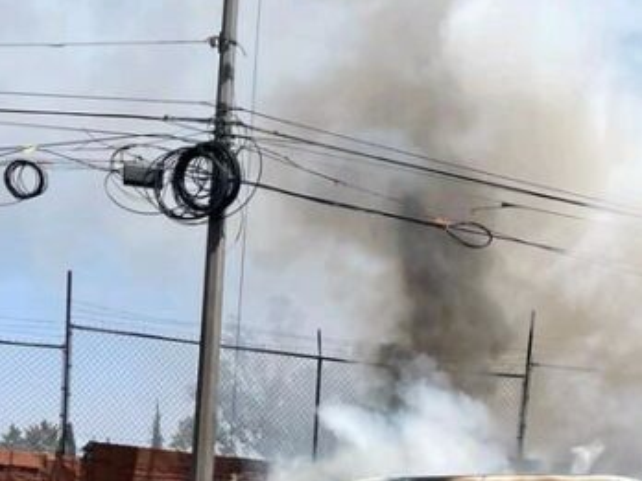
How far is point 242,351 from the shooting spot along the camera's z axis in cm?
1820

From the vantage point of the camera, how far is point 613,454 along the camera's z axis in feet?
62.4

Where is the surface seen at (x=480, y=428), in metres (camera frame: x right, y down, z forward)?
(1.95, 2.31, 18.01)

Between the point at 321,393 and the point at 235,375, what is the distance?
5.96 feet

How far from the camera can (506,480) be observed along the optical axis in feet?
44.2

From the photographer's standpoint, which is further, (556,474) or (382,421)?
(382,421)

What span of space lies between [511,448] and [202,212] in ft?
15.9

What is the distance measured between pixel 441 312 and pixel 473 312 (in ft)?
1.50

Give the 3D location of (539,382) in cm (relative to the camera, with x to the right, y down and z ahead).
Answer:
(290, 189, 1946)

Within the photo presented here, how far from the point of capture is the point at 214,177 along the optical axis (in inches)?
641

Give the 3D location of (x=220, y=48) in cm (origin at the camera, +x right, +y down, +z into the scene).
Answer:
(-109, -211, 1662)

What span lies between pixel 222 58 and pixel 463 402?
518 centimetres

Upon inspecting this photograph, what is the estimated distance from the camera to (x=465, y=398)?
18.4 m

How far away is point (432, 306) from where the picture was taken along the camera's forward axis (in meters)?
21.4

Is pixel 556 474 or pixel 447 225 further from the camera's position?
pixel 447 225

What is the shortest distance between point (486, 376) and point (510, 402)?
1.50 ft

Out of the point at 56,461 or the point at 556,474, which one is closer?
the point at 556,474

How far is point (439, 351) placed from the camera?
20975mm

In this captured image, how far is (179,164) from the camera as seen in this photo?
54.4ft

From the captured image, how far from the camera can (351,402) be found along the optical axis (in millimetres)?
17992

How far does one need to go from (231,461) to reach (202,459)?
1.66 metres
